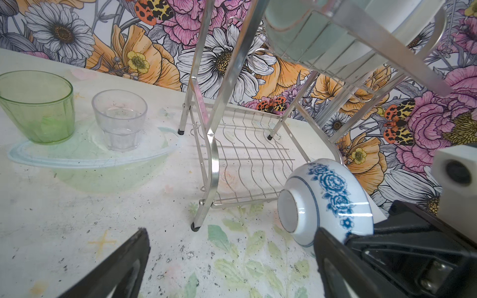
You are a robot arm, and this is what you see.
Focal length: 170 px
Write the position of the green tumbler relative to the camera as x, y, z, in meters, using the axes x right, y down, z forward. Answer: (-0.275, -0.052, 0.235)
